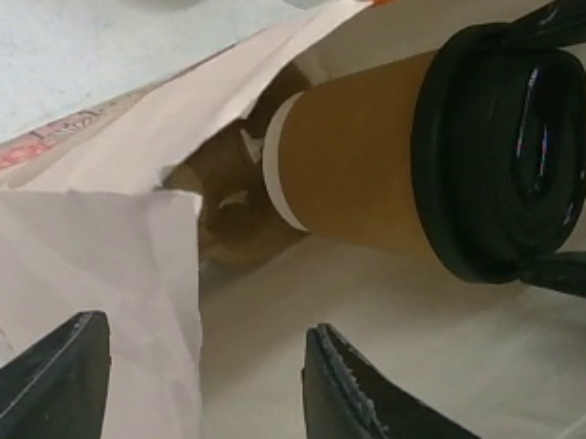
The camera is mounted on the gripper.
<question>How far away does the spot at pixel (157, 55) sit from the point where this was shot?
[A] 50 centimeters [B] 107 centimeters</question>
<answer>A</answer>
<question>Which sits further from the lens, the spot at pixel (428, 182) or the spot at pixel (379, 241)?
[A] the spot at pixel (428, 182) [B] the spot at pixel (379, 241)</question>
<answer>B</answer>
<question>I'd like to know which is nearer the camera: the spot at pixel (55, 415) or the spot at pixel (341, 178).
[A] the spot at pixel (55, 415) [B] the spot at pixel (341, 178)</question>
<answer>A</answer>
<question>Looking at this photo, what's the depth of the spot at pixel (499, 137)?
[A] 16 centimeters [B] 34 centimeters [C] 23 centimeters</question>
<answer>C</answer>
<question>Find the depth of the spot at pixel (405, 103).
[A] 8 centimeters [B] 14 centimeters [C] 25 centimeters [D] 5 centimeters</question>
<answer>C</answer>
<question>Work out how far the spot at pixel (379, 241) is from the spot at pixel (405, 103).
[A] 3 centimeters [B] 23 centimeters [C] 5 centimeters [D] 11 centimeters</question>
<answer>C</answer>
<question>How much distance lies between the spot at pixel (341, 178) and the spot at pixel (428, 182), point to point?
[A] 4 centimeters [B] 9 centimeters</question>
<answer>A</answer>
